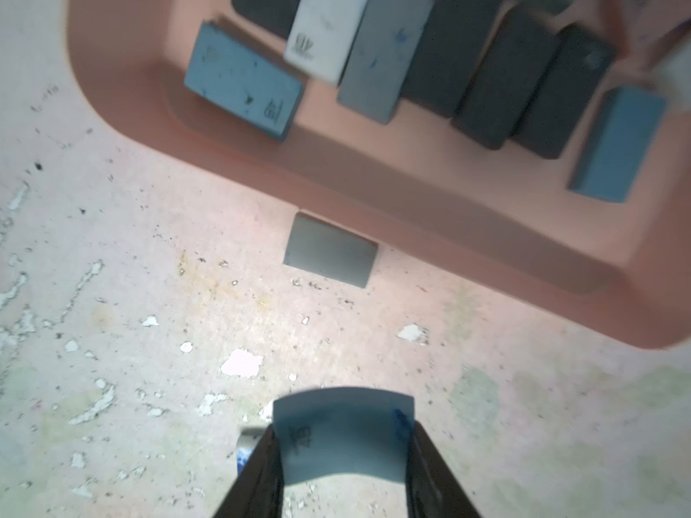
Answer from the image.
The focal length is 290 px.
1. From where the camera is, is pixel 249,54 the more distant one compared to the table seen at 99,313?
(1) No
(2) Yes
1
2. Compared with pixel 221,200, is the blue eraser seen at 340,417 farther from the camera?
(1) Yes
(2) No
2
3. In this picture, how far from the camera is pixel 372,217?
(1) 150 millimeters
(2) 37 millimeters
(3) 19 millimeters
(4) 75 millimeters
1
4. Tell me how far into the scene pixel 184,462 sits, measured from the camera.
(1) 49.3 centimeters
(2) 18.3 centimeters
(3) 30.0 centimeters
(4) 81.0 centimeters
2
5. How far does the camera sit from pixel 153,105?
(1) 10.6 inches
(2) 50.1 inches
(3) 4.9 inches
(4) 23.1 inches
3
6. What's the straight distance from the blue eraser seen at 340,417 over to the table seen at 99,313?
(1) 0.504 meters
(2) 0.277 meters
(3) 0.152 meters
3
